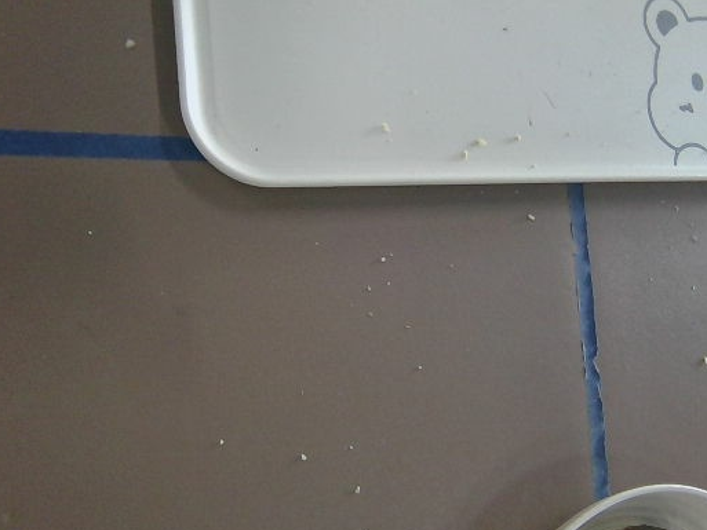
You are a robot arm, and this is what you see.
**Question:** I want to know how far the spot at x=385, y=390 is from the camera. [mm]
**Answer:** 283 mm.

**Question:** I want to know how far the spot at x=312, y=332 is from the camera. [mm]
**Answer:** 274 mm.

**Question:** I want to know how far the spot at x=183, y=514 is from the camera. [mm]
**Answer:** 250 mm.

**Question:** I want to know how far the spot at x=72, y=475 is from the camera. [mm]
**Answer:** 239 mm.

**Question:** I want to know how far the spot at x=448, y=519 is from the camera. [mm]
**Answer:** 287 mm.

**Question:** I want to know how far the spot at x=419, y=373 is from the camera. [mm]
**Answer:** 289 mm.

